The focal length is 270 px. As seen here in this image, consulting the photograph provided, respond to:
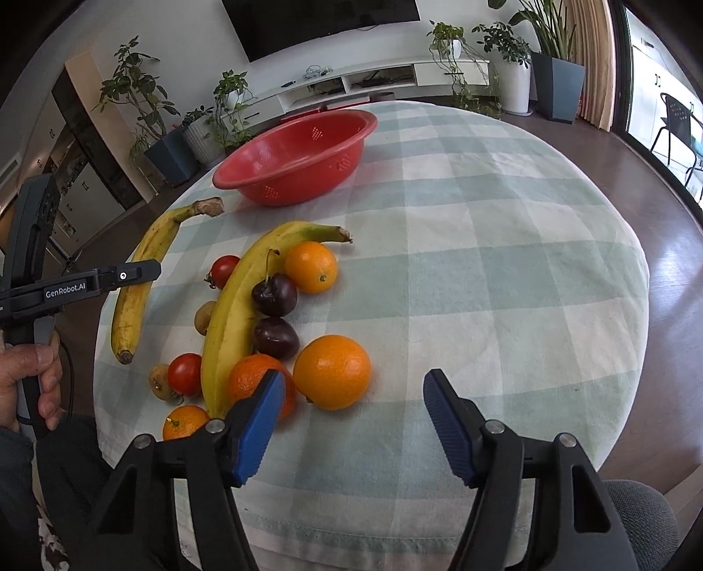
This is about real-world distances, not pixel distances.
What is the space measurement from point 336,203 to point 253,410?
8.45 inches

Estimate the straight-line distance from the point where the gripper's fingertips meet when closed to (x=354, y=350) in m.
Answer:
0.014

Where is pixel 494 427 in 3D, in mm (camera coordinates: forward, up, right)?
(70, -39, 45)

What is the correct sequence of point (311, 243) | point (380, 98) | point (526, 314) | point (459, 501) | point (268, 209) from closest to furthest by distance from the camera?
point (459, 501), point (526, 314), point (311, 243), point (268, 209), point (380, 98)

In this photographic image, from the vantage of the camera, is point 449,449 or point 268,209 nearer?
point 449,449

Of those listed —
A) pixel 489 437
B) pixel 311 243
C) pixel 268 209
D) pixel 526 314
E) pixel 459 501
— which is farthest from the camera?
pixel 268 209

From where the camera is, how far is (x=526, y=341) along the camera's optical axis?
0.133 meters

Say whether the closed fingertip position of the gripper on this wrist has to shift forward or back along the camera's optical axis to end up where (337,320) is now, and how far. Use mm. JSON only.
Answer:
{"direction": "forward", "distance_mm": 47}

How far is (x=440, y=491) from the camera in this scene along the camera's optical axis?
0.102m

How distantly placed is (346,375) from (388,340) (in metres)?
0.045

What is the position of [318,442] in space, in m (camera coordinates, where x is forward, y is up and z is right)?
(0.132, -0.074, -0.018)

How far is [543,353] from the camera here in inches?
4.95

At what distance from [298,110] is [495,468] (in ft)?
7.565

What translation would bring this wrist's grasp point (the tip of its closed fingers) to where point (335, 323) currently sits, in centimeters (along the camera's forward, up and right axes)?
(4.6, 2.4, -1.2)

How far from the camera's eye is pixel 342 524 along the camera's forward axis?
0.101m

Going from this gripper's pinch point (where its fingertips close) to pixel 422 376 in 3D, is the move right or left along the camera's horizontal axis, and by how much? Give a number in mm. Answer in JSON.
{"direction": "right", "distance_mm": 37}

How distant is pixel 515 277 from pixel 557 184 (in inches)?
6.09

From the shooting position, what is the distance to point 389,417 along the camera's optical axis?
0.132 meters

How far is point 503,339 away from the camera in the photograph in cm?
13.8

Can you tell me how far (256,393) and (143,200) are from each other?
3.408 meters

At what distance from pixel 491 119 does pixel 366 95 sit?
1.783 meters

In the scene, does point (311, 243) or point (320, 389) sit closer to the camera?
point (320, 389)

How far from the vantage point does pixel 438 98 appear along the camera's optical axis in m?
1.618

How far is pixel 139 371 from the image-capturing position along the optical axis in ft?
0.646

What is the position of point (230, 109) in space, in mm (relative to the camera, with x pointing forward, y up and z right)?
(1548, 1547, -960)

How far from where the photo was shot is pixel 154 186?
2209mm

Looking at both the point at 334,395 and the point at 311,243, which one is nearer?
the point at 334,395
